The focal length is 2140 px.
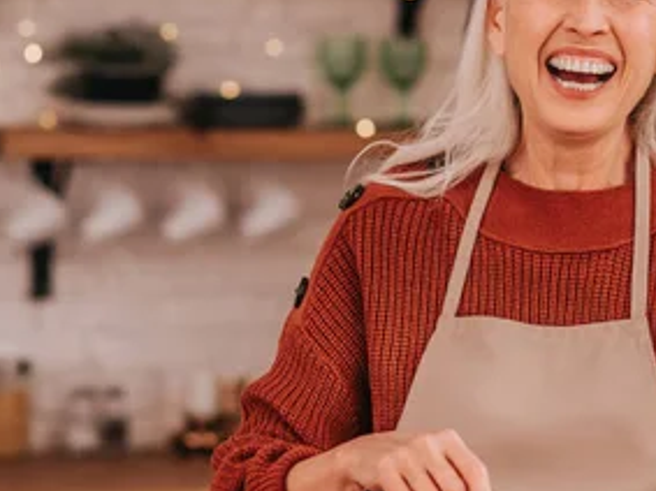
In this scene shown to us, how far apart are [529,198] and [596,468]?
306 mm

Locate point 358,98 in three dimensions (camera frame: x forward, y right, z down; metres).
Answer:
(5.03, 0.07, -0.35)

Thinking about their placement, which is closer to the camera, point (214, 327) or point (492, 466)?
point (492, 466)

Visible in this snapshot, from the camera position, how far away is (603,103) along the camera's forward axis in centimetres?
222

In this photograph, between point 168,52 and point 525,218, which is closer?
point 525,218

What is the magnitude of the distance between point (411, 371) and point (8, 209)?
8.91 feet

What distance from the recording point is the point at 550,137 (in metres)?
2.27

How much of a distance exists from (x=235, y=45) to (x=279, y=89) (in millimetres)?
143

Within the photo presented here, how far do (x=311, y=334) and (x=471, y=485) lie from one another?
35cm

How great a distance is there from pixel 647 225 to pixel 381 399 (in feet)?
1.10

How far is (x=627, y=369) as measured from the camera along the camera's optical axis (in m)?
2.17

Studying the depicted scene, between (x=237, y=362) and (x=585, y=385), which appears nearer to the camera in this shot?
(x=585, y=385)

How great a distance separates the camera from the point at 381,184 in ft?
7.61

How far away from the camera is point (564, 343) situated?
220cm

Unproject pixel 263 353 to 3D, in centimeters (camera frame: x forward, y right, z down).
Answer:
(499, -15, 25)

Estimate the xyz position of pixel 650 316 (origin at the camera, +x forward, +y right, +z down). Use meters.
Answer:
(2.20, 0.33, 0.07)

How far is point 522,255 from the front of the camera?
2.24 meters

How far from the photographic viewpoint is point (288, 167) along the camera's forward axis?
5.03 meters

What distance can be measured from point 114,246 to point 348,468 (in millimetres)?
2901

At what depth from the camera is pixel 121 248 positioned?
4889mm

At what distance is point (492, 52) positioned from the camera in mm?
2332
